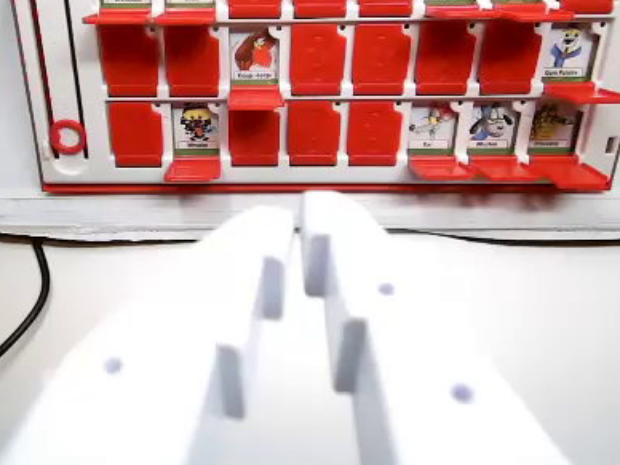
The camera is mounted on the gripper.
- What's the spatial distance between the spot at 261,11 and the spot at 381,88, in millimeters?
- approx. 73 millimeters
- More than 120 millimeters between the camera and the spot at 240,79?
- yes
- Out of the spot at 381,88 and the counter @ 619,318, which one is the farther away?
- the counter @ 619,318
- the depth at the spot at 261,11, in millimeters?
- approx. 257 millimeters
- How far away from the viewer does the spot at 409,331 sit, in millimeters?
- approx. 73 millimeters
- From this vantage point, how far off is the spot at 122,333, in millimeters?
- approx. 68 millimeters
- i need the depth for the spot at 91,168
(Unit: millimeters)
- approx. 290 millimeters
